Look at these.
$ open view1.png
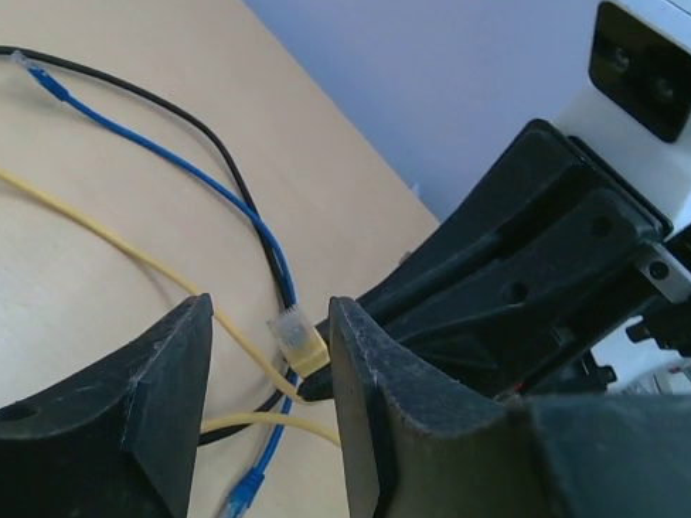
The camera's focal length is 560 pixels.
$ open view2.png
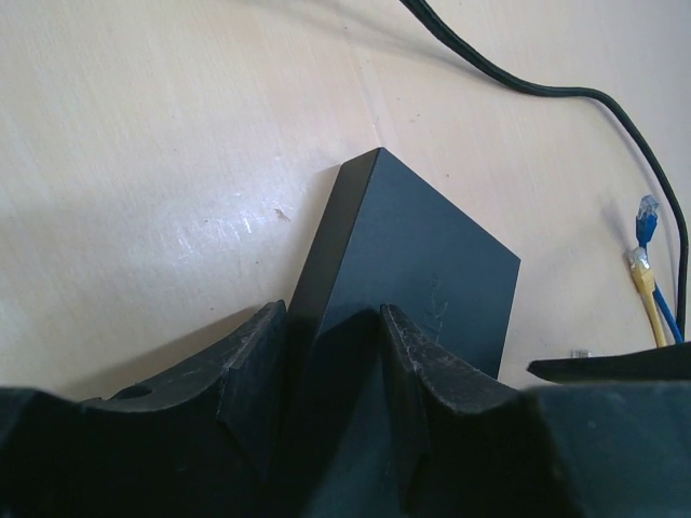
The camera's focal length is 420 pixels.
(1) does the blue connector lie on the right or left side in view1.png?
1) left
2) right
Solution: 1
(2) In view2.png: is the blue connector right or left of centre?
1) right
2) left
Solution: 1
